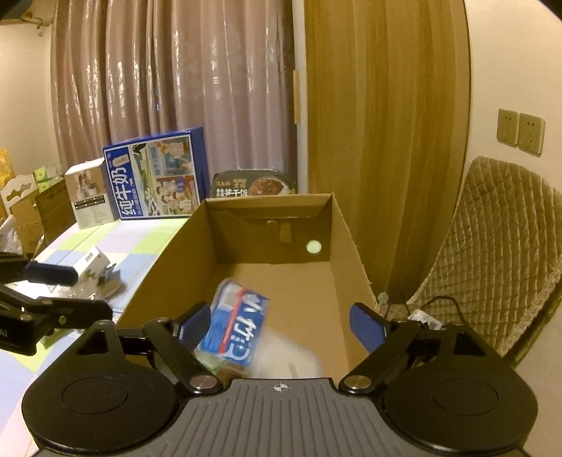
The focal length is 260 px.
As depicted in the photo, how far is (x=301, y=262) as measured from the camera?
1.542 ft

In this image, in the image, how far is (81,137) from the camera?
4.570 ft

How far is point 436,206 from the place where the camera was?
0.72 metres

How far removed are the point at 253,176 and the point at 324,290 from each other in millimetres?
306

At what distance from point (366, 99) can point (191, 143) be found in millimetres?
455

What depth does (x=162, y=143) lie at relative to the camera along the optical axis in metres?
0.56

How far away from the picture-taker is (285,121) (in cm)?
135.0

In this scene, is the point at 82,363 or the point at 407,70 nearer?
the point at 82,363

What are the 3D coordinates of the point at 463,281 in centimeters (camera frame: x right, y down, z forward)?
(50.4, 10.5, 58.4)

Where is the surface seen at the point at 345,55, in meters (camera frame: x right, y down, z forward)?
(0.168, -0.477, 0.528)

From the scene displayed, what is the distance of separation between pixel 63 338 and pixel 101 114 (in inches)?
63.65

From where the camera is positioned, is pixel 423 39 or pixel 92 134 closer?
pixel 423 39

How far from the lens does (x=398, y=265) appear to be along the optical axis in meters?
0.84

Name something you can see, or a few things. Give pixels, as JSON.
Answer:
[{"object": "blurred blue packet", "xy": [237, 327]}, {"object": "cardboard box", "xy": [337, 281]}]

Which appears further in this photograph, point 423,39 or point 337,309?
point 423,39

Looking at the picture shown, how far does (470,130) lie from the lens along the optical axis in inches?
23.13

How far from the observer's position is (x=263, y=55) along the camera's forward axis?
116.5cm

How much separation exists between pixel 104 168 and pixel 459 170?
1054mm
